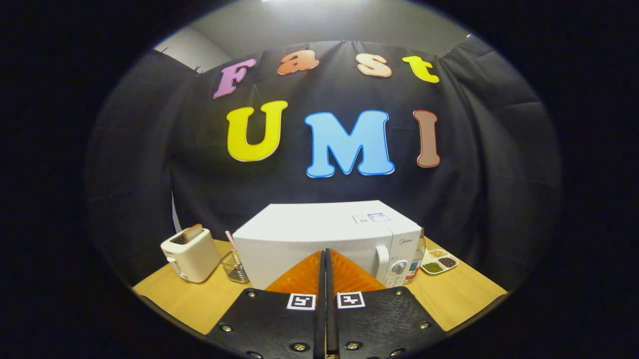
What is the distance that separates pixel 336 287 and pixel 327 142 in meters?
0.597

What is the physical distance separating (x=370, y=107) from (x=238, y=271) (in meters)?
0.853

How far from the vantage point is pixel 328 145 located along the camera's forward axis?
0.618 metres

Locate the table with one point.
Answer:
(464, 294)

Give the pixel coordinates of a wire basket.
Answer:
(234, 268)

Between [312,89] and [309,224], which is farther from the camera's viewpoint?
[312,89]

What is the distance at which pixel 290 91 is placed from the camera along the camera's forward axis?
61.9 cm

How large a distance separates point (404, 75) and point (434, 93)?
0.634ft

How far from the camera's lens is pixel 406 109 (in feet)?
1.929

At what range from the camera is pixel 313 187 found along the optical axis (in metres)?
0.643

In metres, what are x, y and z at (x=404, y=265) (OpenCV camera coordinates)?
(0.181, 0.204, 0.295)

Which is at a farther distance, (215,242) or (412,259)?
(215,242)

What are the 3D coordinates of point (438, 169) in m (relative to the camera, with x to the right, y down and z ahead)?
(0.523, -0.086, 0.617)

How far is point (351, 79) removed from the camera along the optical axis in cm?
59.6

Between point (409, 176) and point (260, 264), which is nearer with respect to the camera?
point (260, 264)

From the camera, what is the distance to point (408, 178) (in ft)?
2.042

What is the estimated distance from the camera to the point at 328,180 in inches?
24.98

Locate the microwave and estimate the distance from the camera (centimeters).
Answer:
[319,234], 30.3 centimeters

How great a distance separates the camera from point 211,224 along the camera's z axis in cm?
68.3

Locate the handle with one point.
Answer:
[382, 263]

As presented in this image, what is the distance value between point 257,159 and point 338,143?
34.4cm

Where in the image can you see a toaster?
(191,254)

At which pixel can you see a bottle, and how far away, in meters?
(415,259), 0.323 meters
